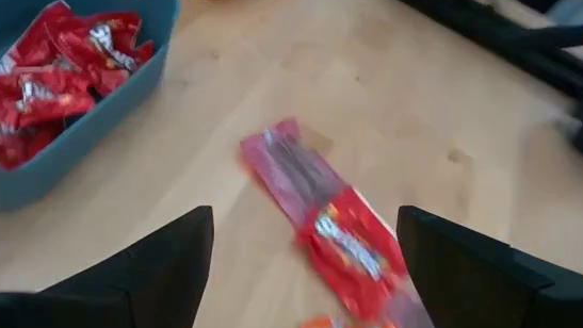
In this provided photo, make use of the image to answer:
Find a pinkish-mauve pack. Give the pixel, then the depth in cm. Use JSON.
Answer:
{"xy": [343, 233], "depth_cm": 27.1}

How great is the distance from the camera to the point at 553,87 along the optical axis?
47.9 centimetres

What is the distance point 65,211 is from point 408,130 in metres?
0.314

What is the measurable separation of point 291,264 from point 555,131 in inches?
15.12

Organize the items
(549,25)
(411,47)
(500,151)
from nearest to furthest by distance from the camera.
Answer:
(500,151)
(411,47)
(549,25)

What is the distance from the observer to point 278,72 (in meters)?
0.352

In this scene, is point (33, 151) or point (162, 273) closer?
point (162, 273)

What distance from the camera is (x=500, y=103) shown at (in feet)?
1.405

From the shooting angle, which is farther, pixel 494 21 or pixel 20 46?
pixel 494 21

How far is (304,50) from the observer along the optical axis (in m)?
0.380

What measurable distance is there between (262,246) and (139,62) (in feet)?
0.604

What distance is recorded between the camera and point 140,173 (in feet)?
0.848

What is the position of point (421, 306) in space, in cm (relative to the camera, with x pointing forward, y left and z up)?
(26.7, -9.9, -10.9)

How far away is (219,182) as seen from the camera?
0.274 m

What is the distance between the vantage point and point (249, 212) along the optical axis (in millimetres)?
269

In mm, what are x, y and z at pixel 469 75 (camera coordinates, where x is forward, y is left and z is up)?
(440, -222, 112)

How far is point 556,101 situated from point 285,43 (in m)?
0.370

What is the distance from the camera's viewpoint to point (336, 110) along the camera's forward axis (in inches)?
13.71
